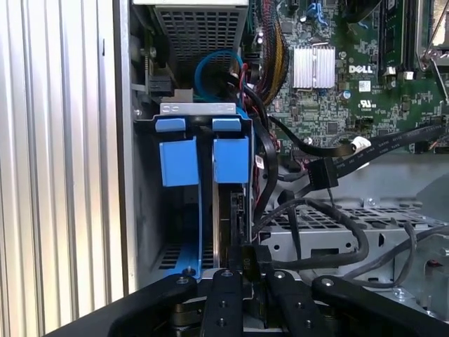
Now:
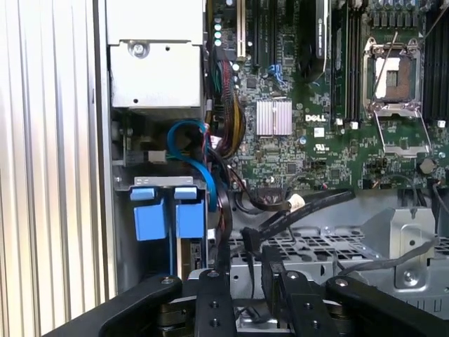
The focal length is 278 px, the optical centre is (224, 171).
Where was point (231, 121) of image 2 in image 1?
[273, 56]
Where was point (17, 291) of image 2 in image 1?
[18, 269]
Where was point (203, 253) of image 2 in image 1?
[246, 206]
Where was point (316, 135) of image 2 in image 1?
[361, 89]
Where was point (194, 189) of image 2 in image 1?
[237, 120]
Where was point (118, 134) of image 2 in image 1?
[139, 54]
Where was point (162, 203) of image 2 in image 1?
[195, 140]
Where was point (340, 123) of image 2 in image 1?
[393, 72]
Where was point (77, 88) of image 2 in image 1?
[86, 36]
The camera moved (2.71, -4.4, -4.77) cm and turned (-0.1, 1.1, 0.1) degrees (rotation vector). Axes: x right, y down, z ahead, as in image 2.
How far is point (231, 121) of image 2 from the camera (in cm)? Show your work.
In image 1: (273, 56)
Lens distortion: small
With the camera's turn undone = (273, 56) rotated by (0.1, -1.1, -0.1) degrees = (267, 56)
Disparity in y = 56 − 121 = -65 px
Pixels from centre = 56 − 171 = -115 px
Depth = (focal length × move down − pixels from centre × move ahead) ÷ disparity = (278 × (-4.4) − (-115) × (-4.77)) ÷ (-65) = (-1223.2 − 548.55) ÷ (-65) = -1771.75 ÷ (-65) = 27.3 cm
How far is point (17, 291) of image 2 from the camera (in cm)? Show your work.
In image 1: (18, 269)
Lens distortion: small
With the camera's turn undone = (18, 269) rotated by (0.1, -1.1, -0.1) degrees = (10, 270)
Disparity in y = 270 − 291 = -21 px
Pixels from centre = 270 − 171 = 99 px
Depth = (focal length × move down − pixels from centre × move ahead) ÷ disparity = (278 × (-4.4) − 99 × (-4.77)) ÷ (-21) = (-1223.2 − (-472.23)) ÷ (-21) = -750.97 ÷ (-21) = 35.8 cm
